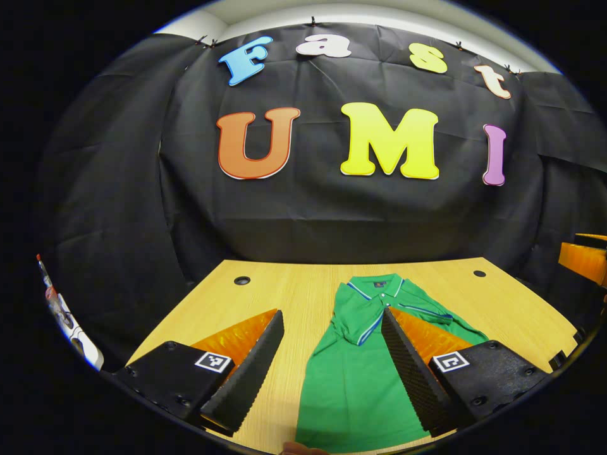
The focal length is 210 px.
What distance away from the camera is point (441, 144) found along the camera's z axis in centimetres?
50.5

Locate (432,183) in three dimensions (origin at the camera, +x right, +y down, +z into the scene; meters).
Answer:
(0.415, -0.169, 0.548)

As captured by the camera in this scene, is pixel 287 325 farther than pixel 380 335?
Yes

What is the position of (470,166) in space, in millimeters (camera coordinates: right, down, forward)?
(565, -251, 491)

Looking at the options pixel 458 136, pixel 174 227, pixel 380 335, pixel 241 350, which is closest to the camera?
pixel 241 350

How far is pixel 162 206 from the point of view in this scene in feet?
2.13

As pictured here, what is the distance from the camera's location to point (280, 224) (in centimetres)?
68.0

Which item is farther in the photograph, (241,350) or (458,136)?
(458,136)

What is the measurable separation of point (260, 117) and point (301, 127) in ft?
0.53

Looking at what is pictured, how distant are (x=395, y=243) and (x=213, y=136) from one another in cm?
79.6

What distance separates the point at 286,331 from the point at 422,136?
73.8 centimetres

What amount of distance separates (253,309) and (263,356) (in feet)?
1.26

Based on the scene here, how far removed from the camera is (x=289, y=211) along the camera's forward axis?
0.66m

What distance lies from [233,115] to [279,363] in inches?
32.71

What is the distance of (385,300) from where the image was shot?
1.366ft

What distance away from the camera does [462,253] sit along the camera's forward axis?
1.962 ft

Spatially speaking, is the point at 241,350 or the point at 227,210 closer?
the point at 241,350

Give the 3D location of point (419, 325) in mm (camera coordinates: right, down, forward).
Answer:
(71, 72, 99)

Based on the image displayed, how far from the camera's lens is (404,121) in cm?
51.9

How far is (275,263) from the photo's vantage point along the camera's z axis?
2.268 feet

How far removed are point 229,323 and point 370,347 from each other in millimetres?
301

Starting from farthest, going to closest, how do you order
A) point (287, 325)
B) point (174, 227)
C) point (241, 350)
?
1. point (174, 227)
2. point (287, 325)
3. point (241, 350)

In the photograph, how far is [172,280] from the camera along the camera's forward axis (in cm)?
67.2
